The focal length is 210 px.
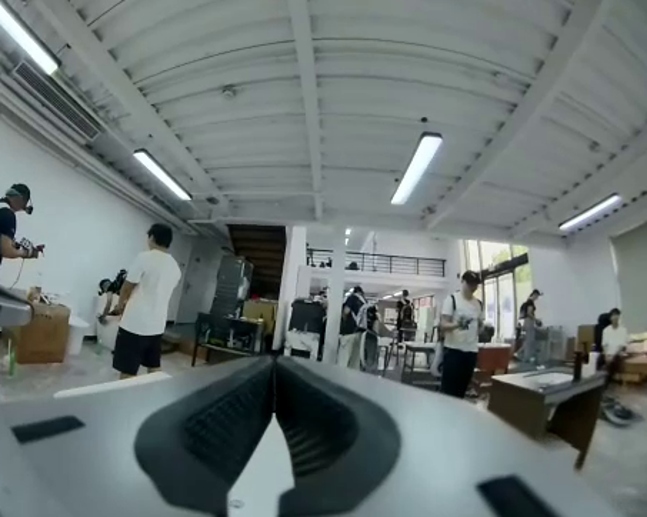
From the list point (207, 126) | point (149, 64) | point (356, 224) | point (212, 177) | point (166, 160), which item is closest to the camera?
point (149, 64)

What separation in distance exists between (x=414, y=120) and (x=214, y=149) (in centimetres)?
213.8

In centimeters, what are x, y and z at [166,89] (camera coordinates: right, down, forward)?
(-130.8, -151.6, 125.8)

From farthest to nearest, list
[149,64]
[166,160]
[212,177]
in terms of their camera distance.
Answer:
[212,177] → [166,160] → [149,64]

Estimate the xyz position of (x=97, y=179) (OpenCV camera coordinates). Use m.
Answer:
(-3.081, -1.114, 1.874)

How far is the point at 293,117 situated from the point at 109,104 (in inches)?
76.81

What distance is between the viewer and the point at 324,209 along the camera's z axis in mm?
3559

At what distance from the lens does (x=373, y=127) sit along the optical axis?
185.7cm

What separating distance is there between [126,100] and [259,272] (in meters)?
3.75

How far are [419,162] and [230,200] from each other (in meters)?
2.98

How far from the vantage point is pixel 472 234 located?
345.7cm

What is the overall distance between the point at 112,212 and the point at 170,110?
211.8cm

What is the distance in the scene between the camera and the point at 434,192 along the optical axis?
2820 mm

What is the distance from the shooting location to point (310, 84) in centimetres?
130.9

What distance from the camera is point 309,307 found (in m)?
3.43

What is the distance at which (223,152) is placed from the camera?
220.5cm

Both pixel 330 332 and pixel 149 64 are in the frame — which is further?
pixel 330 332

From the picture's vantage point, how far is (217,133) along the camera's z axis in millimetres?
1900

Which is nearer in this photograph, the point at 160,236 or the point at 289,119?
the point at 160,236

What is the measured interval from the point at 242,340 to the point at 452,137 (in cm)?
394.6

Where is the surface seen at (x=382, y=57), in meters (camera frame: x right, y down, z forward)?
(0.479, -1.373, 1.183)

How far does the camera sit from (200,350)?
306.5 centimetres

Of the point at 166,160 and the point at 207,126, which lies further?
the point at 166,160
